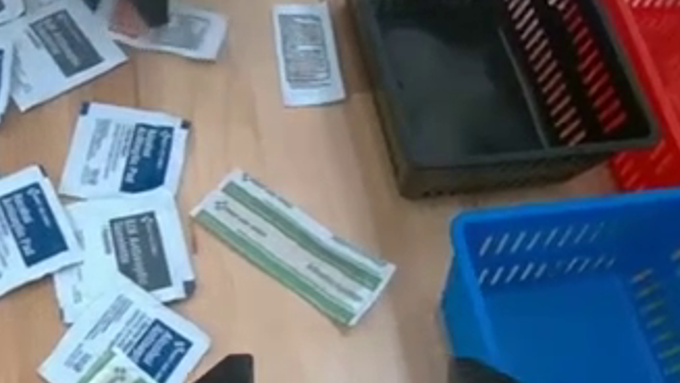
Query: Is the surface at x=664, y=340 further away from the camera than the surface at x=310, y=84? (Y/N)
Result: N
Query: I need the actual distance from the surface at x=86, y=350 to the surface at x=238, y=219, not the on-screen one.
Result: About 0.086 metres
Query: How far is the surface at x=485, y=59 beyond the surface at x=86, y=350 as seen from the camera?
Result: About 0.118 metres
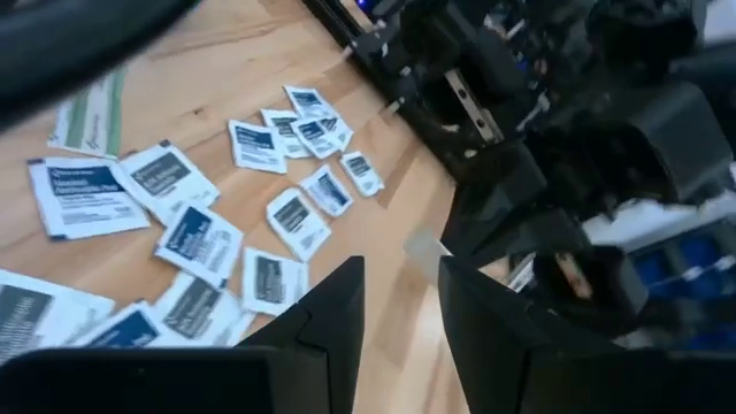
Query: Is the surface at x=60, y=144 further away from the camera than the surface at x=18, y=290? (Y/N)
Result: Y
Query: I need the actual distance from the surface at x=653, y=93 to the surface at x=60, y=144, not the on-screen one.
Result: About 0.319 metres
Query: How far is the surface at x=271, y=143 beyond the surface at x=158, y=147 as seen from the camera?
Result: About 0.085 metres
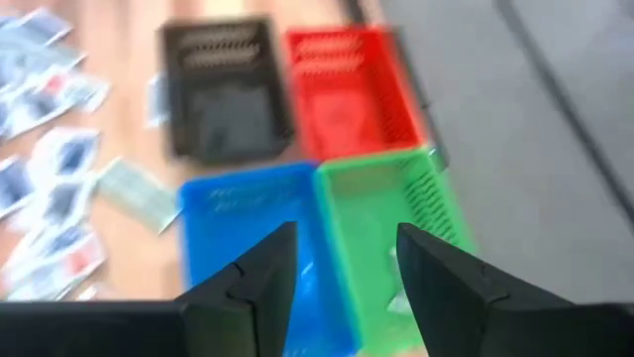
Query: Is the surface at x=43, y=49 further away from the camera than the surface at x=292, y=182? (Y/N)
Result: Y
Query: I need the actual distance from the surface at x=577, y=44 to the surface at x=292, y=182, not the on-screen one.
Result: About 2.171 metres
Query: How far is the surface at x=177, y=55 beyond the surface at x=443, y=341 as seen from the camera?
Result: About 0.270 metres
